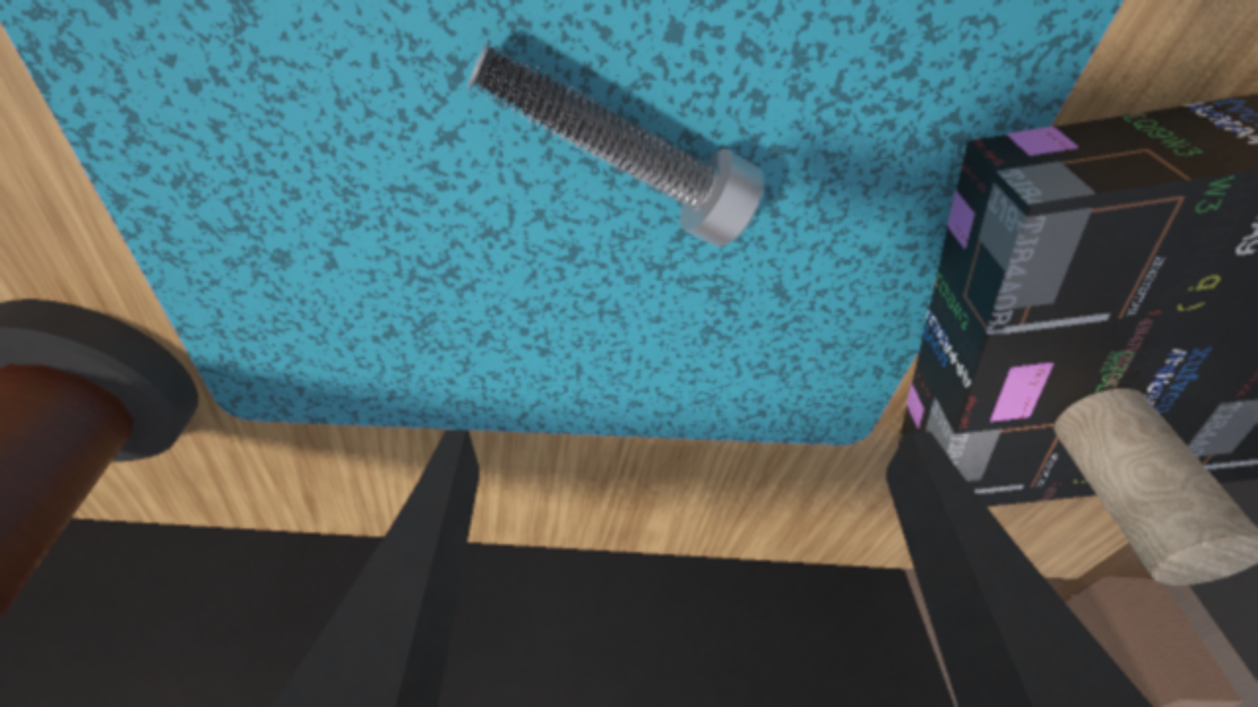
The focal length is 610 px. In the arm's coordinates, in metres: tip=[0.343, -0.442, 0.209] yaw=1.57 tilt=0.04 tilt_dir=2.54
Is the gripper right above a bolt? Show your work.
Bolt: at (637, 152)
Spot straight below the gripper: (647, 103)
Error right in the image ≈ -0.004 m
Error up in the image ≈ -0.008 m
Image right, in the arm's axes = (cos(yaw), sin(yaw)) = (cos(1.57), sin(1.57)) = (0.001, 1.000)
Image up, in the arm's axes = (-sin(yaw), cos(yaw)) = (-1.000, 0.001)
Move = error right × image right + error up × image up = -0.004 × (0.001, 1.000) + (-0.008) × (-1.000, 0.001) = (0.008, -0.004) m
Goal = tip + move = (0.343, -0.442) + (0.008, -0.004) = (0.351, -0.446) m
Length of the move = √(0.008² + (-0.004)²) = 0.009 m
Lined up (within 0.02 m)? 0.009 < 0.02, so yes
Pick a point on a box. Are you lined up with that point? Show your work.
Box: at (1095, 295)
Spot straight below the gripper: (647, 103)
Error right in the image ≈ 0.153 m
Error up in the image ≈ -0.048 m
Image right, in the arm's axes = (cos(yaw), sin(yaw)) = (cos(1.57), sin(1.57)) = (0.001, 1.000)
Image up, in the arm's axes = (-sin(yaw), cos(yaw)) = (-1.000, 0.001)
Move = error right × image right + error up × image up = 0.153 × (0.001, 1.000) + (-0.048) × (-1.000, 0.001) = (0.048, 0.153) m
Goal = tip + move = (0.343, -0.442) + (0.048, 0.153) = (0.391, -0.289) m
Length of the move = √(0.048² + 0.153²) = 0.160 m
Lined up (within 0.02 m)? 0.160 ≥ 0.02, so no
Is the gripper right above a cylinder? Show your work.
Cylinder: at (1156, 489)
Spot straight below the gripper: (647, 103)
Error right in the image ≈ 0.177 m
Error up in the image ≈ -0.099 m
Image right, in the arm's axes = (cos(yaw), sin(yaw)) = (cos(1.57), sin(1.57)) = (0.001, 1.000)
Image up, in the arm's axes = (-sin(yaw), cos(yaw)) = (-1.000, 0.001)
Move = error right × image right + error up × image up = 0.177 × (0.001, 1.000) + (-0.099) × (-1.000, 0.001) = (0.099, 0.177) m
Goal = tip + move = (0.343, -0.442) + (0.099, 0.177) = (0.442, -0.265) m
Length of the move = √(0.099² + 0.177²) = 0.203 m
Lined up (within 0.02 m)? 0.203 ≥ 0.02, so no
